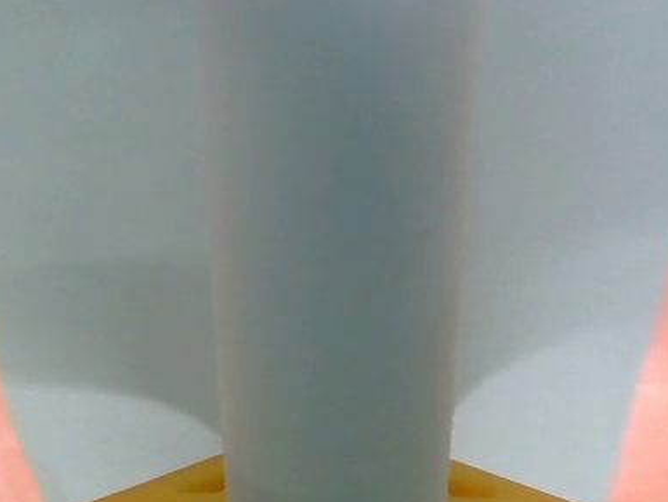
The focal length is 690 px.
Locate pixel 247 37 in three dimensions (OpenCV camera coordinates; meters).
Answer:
(-0.006, -0.015, 0.047)

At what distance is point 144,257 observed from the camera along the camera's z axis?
0.11 m

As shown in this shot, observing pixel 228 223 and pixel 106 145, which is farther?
pixel 106 145

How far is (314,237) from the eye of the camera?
51mm

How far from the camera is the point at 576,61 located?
10.1 centimetres

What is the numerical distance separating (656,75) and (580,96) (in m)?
0.01

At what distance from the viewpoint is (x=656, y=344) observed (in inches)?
4.60

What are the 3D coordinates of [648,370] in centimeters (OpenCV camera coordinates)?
(5.4, 2.1, 11.8)

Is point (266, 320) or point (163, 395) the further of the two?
point (163, 395)

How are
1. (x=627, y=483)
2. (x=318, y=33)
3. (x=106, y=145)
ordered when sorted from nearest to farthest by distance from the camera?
(x=318, y=33)
(x=106, y=145)
(x=627, y=483)

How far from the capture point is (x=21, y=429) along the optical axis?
0.12 metres

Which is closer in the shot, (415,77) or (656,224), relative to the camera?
(415,77)

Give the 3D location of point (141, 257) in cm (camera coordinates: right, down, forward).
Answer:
(-3.0, 0.1, 10.7)

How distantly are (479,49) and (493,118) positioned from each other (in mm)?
11

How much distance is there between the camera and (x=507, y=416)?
0.393ft

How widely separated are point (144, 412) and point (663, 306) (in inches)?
3.52

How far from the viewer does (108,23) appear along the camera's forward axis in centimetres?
9.6

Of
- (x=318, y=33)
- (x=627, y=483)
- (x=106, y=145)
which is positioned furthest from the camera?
(x=627, y=483)

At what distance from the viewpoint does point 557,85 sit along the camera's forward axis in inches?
4.01

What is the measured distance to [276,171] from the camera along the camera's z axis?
0.05m

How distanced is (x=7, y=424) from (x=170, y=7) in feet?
0.24

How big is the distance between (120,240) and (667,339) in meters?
0.09

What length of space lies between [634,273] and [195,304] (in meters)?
0.07
